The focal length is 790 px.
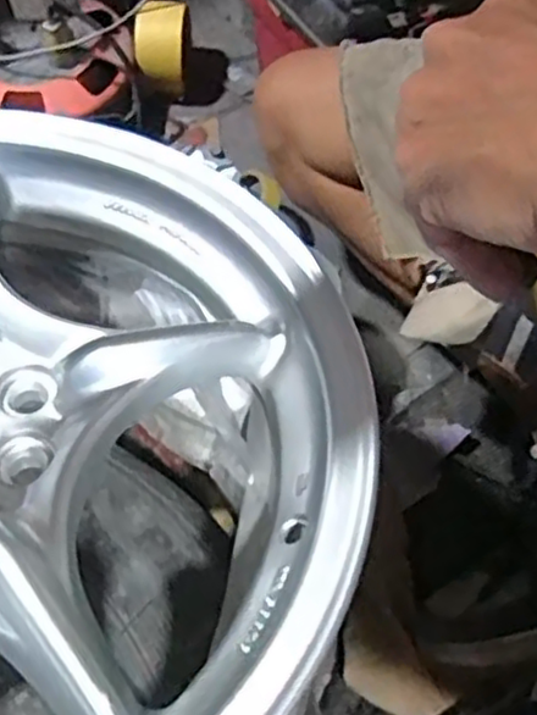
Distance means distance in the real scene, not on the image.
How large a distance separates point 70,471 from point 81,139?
20.7cm

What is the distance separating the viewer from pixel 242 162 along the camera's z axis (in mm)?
798

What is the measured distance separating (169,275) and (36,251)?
3.79 inches

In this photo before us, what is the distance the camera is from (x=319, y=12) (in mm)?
692

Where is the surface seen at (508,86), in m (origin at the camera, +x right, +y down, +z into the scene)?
(0.061, -0.069, 0.195)

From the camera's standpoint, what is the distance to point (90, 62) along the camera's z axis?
80.0 cm

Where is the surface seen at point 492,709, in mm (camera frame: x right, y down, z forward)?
(153, 239, 550)

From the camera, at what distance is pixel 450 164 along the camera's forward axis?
20.6 cm

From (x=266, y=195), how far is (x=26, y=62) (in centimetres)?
27.7

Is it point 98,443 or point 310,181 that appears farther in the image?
point 310,181

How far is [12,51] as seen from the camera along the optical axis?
0.791m

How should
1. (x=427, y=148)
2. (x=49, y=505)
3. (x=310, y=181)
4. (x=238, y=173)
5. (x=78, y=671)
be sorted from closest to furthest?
1. (x=427, y=148)
2. (x=78, y=671)
3. (x=49, y=505)
4. (x=310, y=181)
5. (x=238, y=173)

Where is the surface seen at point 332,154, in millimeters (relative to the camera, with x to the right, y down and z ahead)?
(51, -163, 626)

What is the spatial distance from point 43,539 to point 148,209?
0.677ft

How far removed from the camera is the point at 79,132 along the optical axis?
465 millimetres

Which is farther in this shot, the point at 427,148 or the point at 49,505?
the point at 49,505

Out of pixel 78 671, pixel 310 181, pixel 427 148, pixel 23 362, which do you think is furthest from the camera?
pixel 310 181

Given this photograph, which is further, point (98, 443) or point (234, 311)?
point (234, 311)

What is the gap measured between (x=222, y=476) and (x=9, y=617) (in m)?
0.241

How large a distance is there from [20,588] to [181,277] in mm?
217

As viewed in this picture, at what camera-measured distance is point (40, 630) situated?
307mm

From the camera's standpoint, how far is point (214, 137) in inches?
34.19

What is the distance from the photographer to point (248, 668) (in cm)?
31.0
